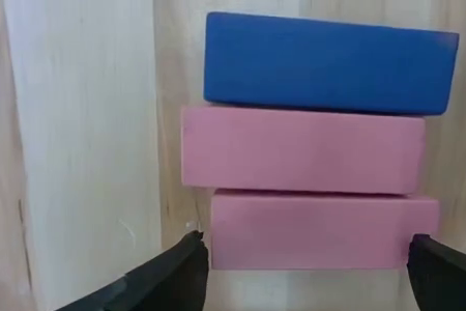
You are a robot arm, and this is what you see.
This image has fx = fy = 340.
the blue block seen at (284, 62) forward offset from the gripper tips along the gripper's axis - 0.8 centimeters
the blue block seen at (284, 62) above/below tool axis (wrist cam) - 5.7 centimeters up
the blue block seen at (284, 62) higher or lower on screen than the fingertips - higher
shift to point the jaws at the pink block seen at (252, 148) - 1.8 centimeters left, 3.3 centimeters up
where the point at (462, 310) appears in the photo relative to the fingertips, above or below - below
